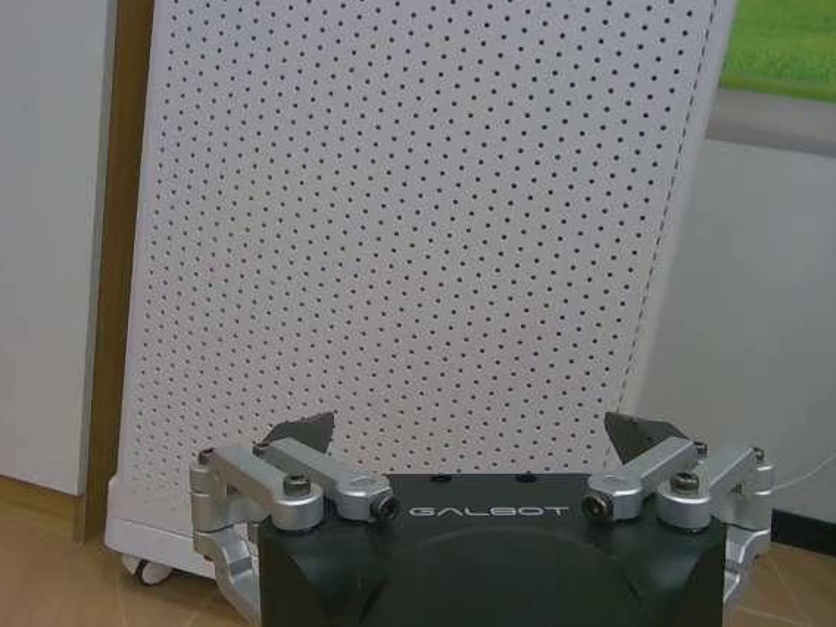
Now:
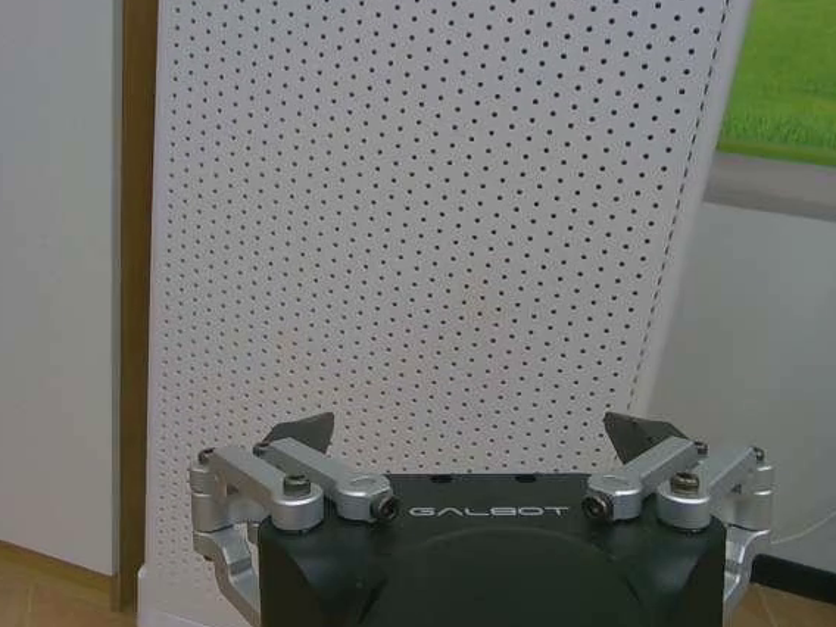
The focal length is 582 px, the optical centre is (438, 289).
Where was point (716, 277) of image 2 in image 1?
[713, 215]
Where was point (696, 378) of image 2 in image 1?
[695, 321]
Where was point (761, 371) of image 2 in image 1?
[759, 312]
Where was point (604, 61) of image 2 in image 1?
out of view
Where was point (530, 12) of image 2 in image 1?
out of view
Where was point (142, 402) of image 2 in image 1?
[123, 295]
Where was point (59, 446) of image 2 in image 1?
[28, 346]
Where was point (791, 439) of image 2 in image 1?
[790, 383]
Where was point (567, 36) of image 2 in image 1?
out of view
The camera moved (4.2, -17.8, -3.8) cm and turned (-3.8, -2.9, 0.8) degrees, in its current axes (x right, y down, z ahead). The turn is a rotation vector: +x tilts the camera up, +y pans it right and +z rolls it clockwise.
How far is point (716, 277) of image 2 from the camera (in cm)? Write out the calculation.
Same point in image 1: (713, 215)
Lens distortion: small
Corrected for the turn = (713, 215) rotated by (3.8, 2.9, -0.8) degrees = (752, 169)
Disparity in y = 169 - 277 = -108 px
Pixels from centre = 169 - 289 = -120 px
Depth = (focal length · move down - pixels from centre · move ahead) / disparity = (582 · (-17.8) - (-120) · (-3.8)) / (-108) = (-10359.6 - 456) / (-108) = -10815.6 / (-108) = 100.1 cm
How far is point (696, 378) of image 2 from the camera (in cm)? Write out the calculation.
Same point in image 1: (695, 321)
Lens distortion: small
Corrected for the turn = (695, 321) rotated by (3.8, 2.9, -0.8) degrees = (731, 279)
Disparity in y = 279 - 378 = -99 px
Pixels from centre = 279 - 289 = -10 px
Depth = (focal length · move down - pixels from centre · move ahead) / disparity = (582 · (-17.8) - (-10) · (-3.8)) / (-99) = (-10359.6 - 38) / (-99) = -10397.6 / (-99) = 105.0 cm
